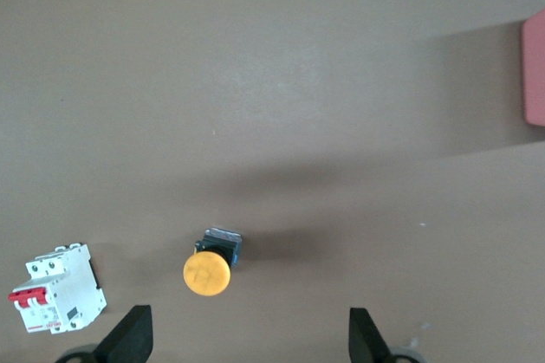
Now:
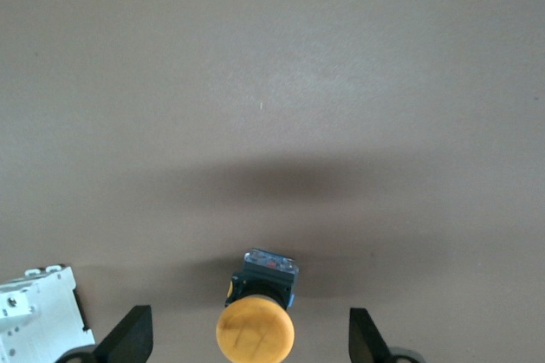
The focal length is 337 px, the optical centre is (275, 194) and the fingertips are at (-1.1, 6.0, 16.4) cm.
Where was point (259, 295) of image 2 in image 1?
[209, 251]
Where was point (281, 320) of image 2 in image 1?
[220, 264]
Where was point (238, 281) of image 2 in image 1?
[199, 247]
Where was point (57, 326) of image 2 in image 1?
[80, 283]
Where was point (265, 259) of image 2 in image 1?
[219, 233]
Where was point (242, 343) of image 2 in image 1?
[198, 278]
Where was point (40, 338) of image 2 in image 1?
[70, 289]
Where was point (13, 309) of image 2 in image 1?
[52, 270]
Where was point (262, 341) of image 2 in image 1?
[210, 277]
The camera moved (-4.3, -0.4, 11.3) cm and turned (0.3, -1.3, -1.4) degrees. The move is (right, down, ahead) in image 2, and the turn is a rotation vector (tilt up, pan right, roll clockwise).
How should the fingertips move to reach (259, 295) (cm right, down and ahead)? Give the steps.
Match in image 1: (209, 251)
Lens distortion: small
Without the rotation = (209, 251) rotated by (-0.3, 1.3, 1.4) degrees = (215, 251)
Disparity in x = 215 − 259 = -44 px
Pixels from centre = 215 − 275 = -60 px
Depth = (focal length × move right − pixels from centre × move ahead) ÷ disparity = (337 × (-4.3) − (-60) × 11.3) ÷ (-44) = (-1449.1 − (-678)) ÷ (-44) = -771.1 ÷ (-44) = 17.5 cm
Right of the camera = (x − centre x) × depth ÷ focal length = (259 − 275) × 17.5 ÷ 337 = -0.8 cm
Down from the camera = (y − centre y) × depth ÷ focal length = (295 − 194) × 17.5 ÷ 337 = 5.2 cm
Offset = (right, down, depth) − fingertips = (-0.8, 5.2, 17.5) − (-1.1, 6.0, 16.4) = (0.3, -0.8, 1.1) cm
Between the fingers? maybe
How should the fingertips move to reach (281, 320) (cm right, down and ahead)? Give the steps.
Match in image 1: (220, 264)
Lens distortion: small
Without the rotation = (220, 264) rotated by (-0.3, 1.3, 1.4) degrees = (226, 264)
Disparity in y = 264 − 320 = -56 px
Pixels from centre = 264 − 194 = 70 px
Depth = (focal length × move down − pixels from centre × move ahead) ÷ disparity = (337 × (-0.4) − 70 × 11.3) ÷ (-56) = (-134.8 − 791) ÷ (-56) = -925.8 ÷ (-56) = 16.5 cm
Right of the camera = (x − centre x) × depth ÷ focal length = (281 − 275) × 16.5 ÷ 337 = 0.3 cm
Down from the camera = (y − centre y) × depth ÷ focal length = (320 − 194) × 16.5 ÷ 337 = 6.2 cm
Offset = (right, down, depth) − fingertips = (0.3, 6.2, 16.5) − (-1.1, 6.0, 16.4) = (1.4, 0.2, 0.1) cm
Between the fingers? yes
